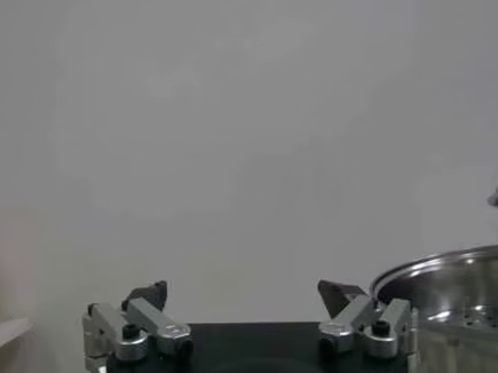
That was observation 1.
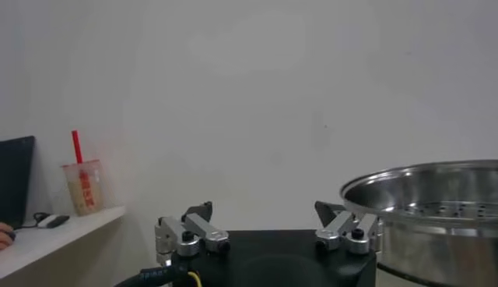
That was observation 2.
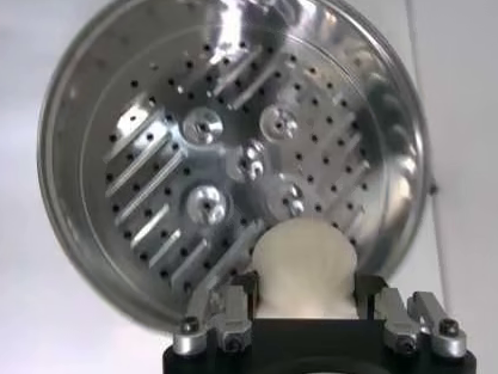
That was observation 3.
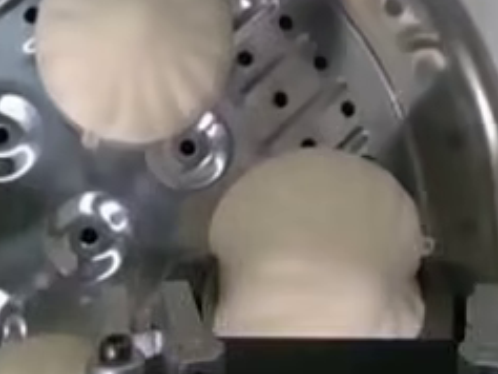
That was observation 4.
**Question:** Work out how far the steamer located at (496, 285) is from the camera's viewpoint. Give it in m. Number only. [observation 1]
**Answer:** 0.467

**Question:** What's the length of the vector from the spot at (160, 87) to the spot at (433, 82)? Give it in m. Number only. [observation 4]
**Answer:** 0.099

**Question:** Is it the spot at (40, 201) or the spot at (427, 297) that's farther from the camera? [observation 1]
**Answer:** spot at (40, 201)

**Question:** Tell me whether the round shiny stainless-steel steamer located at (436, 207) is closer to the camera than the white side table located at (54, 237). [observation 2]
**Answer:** yes

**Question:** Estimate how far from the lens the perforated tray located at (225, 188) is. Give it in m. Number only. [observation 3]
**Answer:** 0.364

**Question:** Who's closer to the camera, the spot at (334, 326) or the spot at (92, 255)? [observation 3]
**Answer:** spot at (334, 326)

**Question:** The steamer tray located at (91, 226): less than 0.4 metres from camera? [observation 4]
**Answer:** yes

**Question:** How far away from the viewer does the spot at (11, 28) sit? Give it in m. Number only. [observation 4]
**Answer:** 0.272

